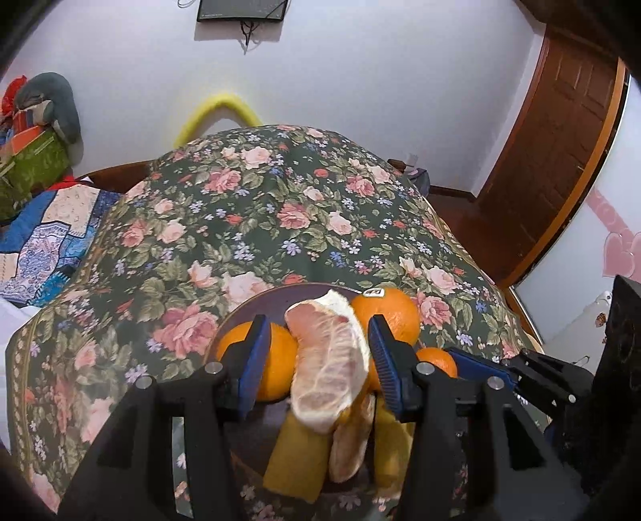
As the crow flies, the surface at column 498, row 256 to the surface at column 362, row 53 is 166 cm.
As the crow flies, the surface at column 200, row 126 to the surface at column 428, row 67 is 136 cm.
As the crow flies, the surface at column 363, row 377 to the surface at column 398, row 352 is 6 cm.
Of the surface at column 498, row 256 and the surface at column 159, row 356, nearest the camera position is the surface at column 159, row 356.
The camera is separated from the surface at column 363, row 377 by 13 cm.
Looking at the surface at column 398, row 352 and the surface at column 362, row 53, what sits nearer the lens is the surface at column 398, row 352.
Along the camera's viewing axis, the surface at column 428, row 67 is 105 cm out.
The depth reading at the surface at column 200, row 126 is 103 cm.
